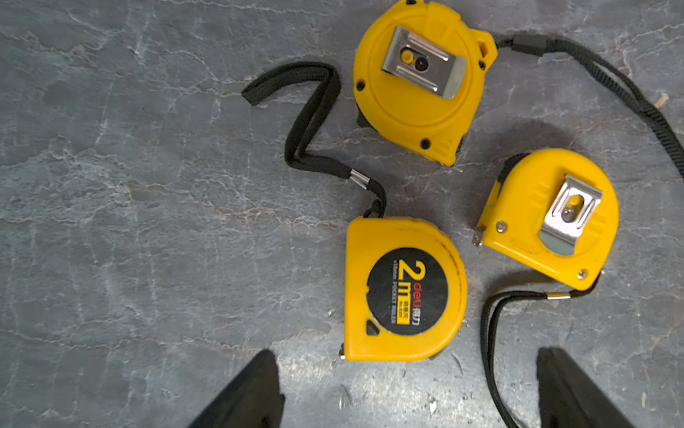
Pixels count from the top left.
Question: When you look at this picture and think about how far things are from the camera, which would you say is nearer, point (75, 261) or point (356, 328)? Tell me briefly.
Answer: Point (356, 328).

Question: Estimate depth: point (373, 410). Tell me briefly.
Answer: Around 19.2 cm.

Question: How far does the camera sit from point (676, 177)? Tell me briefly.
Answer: Around 16.1 cm.

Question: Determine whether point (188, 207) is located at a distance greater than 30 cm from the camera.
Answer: no

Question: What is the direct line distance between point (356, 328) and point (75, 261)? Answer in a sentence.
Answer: It's about 14.1 cm.

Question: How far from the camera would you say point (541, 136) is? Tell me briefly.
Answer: Close to 16.8 cm.

